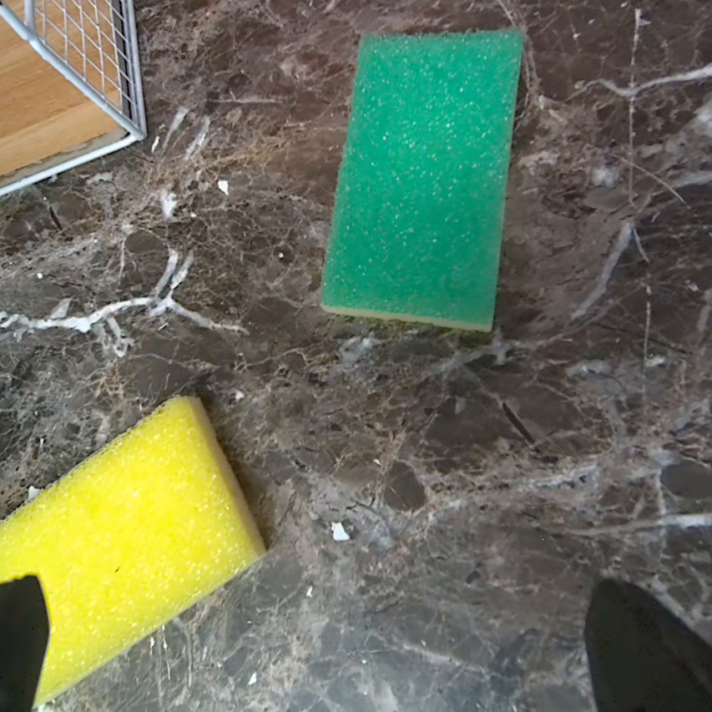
Suppose the loose yellow sponge at pixel x=123, y=537 and the loose green sponge at pixel x=424, y=178 swapped spots. In the image, which side of the loose green sponge at pixel x=424, y=178 would the loose yellow sponge at pixel x=123, y=537 then be on: left or right?

right

If the loose yellow sponge at pixel x=123, y=537 stays put and the loose green sponge at pixel x=424, y=178 is nudged sideways toward it, is the loose green sponge at pixel x=424, y=178 nudged left or right?

left

